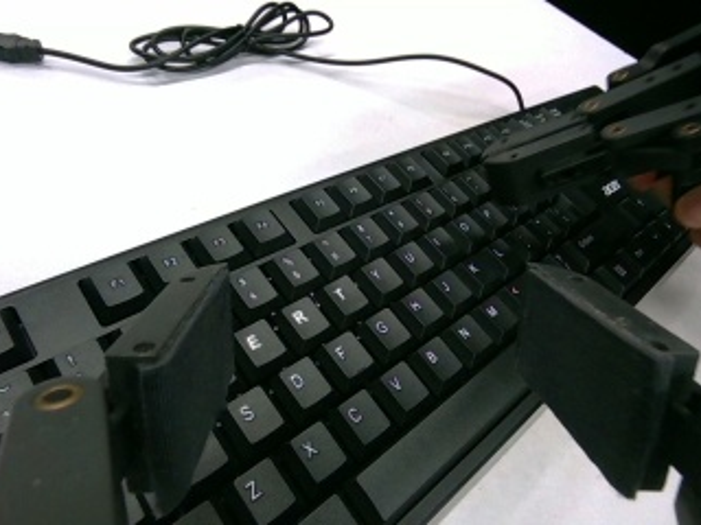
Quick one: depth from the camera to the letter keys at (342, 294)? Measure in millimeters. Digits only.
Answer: 176
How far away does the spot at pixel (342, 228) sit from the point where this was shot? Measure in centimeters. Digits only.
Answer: 19.8
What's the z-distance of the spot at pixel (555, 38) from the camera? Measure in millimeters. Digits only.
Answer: 471
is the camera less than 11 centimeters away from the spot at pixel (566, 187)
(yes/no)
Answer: No
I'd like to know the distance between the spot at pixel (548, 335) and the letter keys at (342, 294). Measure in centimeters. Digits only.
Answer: 9.4
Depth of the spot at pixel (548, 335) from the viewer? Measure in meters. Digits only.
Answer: 0.092
